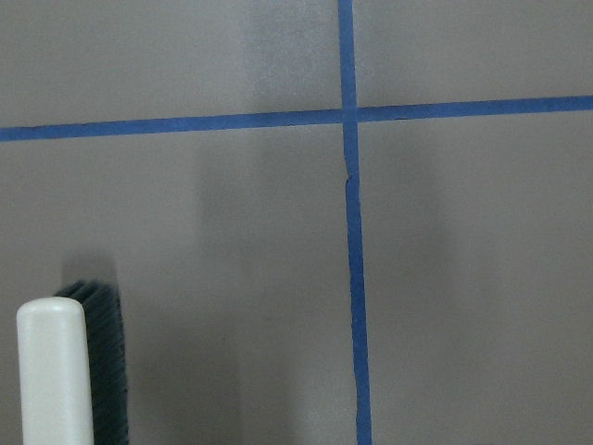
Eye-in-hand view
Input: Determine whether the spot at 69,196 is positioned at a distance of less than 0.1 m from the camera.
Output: nope
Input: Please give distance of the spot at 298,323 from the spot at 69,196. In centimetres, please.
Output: Around 18.5 cm.
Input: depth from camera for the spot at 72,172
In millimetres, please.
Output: About 304 mm from the camera.
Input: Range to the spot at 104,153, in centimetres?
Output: 30.4 cm, roughly.
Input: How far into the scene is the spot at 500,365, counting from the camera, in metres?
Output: 0.290 m from the camera.
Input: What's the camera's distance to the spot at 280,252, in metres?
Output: The camera is 0.297 m from the spot at 280,252.
